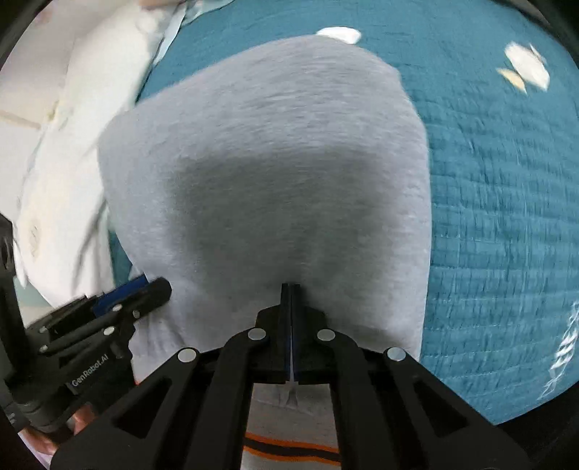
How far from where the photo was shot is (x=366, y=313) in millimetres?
101

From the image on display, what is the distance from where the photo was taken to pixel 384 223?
9.9cm

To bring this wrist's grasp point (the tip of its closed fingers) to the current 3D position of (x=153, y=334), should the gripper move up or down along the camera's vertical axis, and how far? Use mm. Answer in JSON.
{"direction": "down", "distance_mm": 48}

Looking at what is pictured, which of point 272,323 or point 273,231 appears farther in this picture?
point 273,231

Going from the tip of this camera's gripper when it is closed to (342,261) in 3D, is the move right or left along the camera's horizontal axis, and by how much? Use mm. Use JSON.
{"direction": "right", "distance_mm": 24}

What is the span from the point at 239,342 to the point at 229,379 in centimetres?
1.8

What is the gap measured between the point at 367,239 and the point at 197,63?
27.3cm

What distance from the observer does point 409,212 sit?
0.097m

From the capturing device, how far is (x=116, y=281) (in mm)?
200

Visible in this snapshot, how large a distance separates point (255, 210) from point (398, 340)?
0.333 feet

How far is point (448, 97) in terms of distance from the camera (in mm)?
108

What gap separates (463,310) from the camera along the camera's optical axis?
97mm

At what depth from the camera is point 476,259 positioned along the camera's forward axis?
9.8 centimetres

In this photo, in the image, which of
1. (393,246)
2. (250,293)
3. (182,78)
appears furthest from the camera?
(182,78)

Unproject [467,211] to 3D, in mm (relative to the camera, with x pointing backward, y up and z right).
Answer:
(-102, 15, 106)

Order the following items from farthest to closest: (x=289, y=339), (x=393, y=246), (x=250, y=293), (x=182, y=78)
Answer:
(x=182, y=78), (x=250, y=293), (x=393, y=246), (x=289, y=339)

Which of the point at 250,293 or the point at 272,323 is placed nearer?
the point at 272,323

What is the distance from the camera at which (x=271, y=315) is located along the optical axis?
9.2cm

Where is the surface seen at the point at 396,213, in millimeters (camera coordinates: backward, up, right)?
(-98, 11, 51)

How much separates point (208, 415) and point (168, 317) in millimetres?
128

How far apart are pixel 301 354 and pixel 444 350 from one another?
97mm

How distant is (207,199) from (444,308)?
0.498 ft

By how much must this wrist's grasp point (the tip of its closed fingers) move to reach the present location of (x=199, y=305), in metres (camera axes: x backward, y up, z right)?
(-0.003, -0.008, -0.060)

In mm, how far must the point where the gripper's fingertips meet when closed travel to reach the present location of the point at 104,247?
255

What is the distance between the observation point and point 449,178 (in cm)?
10.7

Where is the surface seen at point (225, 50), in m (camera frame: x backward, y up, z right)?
(-0.180, 0.213, -0.074)

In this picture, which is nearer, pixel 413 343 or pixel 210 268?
pixel 413 343
